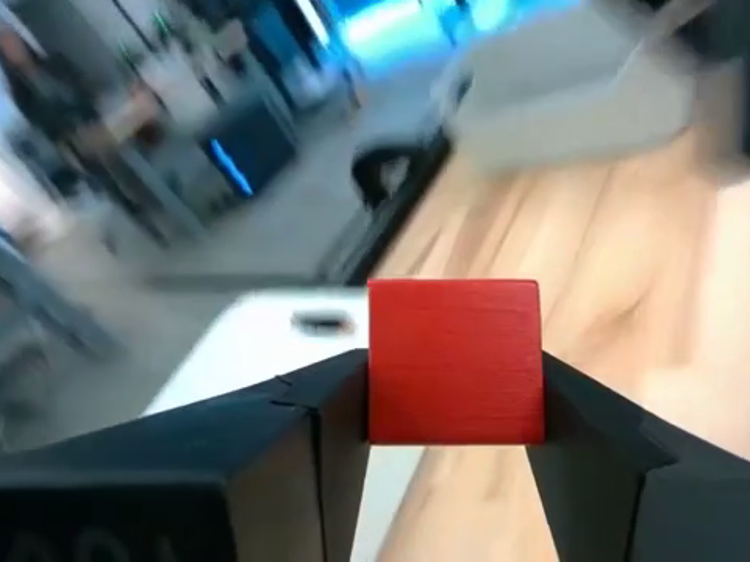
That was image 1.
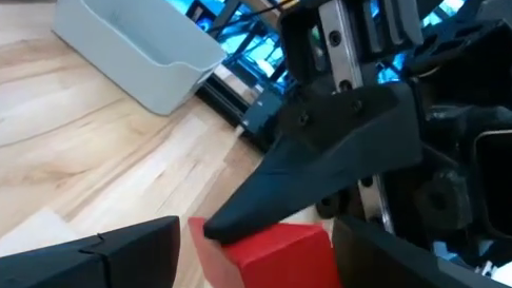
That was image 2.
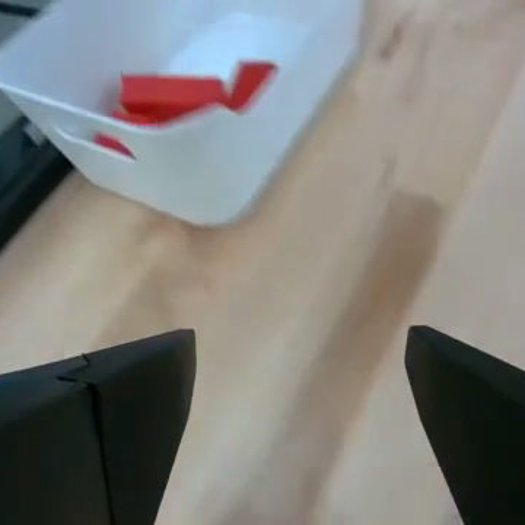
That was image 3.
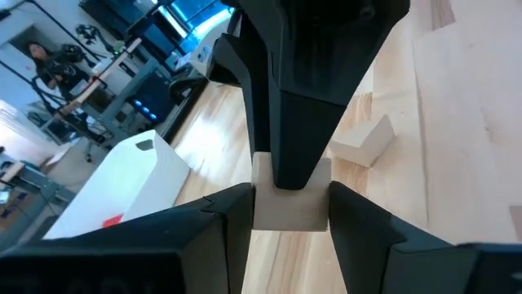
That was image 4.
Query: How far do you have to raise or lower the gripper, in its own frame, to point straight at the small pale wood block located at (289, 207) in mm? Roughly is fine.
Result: 1 mm down
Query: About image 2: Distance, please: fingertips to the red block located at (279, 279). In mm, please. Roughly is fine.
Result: 23 mm
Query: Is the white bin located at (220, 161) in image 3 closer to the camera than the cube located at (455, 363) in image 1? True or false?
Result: false
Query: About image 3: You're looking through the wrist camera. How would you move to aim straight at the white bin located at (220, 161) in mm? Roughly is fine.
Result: 27 mm left, 27 mm up
